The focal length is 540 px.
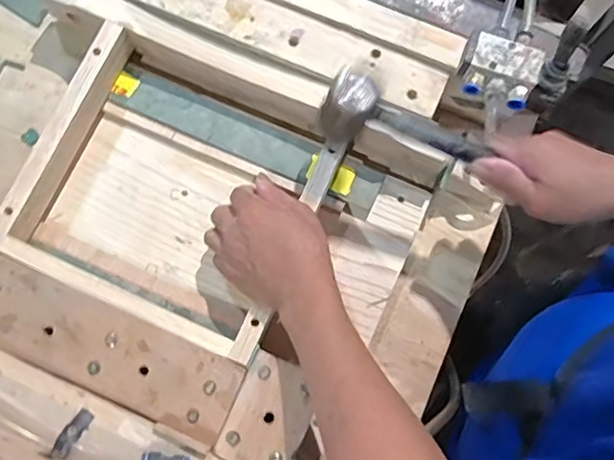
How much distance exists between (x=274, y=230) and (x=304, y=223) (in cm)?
3.1

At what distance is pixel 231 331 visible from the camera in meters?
0.55

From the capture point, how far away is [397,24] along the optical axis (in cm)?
59.0

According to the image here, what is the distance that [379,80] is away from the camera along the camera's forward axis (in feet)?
1.93

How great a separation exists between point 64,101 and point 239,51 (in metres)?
0.19

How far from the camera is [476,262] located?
620 mm

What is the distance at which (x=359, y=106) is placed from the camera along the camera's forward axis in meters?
0.49

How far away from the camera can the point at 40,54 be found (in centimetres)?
65.0

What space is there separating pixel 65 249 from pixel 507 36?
50.6 cm

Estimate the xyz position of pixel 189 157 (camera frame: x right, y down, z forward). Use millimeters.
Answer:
(-132, -81, 607)

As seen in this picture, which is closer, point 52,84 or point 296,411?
point 296,411

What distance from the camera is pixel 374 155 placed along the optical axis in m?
0.63

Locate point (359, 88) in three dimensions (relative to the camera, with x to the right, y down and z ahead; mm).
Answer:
(47, -127, 504)

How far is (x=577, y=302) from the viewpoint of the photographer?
503 millimetres

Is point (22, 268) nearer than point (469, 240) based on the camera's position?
Yes

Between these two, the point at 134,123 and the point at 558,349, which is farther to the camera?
the point at 134,123

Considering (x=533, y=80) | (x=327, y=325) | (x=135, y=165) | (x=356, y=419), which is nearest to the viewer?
(x=356, y=419)

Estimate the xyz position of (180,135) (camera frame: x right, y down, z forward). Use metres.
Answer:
(-0.143, -0.105, 0.608)

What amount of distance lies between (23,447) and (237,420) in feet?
0.60

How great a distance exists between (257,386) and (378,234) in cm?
21.6

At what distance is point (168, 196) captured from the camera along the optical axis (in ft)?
1.96

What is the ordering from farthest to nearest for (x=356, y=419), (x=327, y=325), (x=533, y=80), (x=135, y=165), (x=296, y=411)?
(x=135, y=165) → (x=533, y=80) → (x=296, y=411) → (x=327, y=325) → (x=356, y=419)

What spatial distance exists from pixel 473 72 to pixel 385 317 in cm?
26.4
